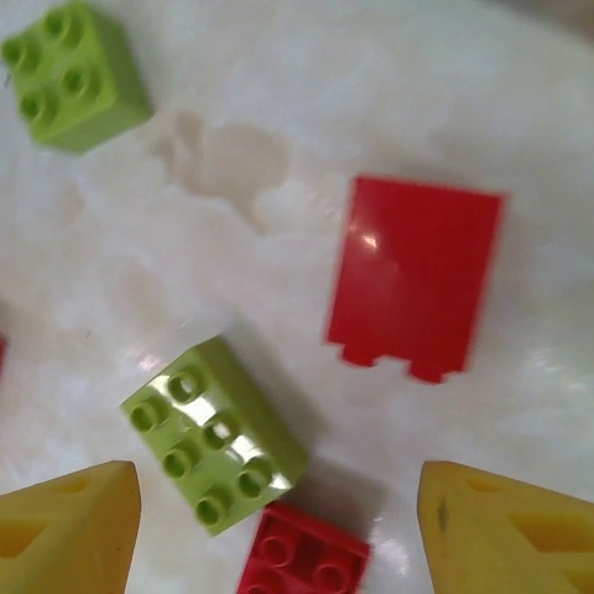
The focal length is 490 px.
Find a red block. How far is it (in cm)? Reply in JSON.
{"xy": [420, 240], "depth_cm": 10.3}
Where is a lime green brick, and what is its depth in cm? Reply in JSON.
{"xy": [203, 415], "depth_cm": 13.7}
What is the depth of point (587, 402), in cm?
12.5
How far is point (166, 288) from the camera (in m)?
0.157
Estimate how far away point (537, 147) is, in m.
0.122
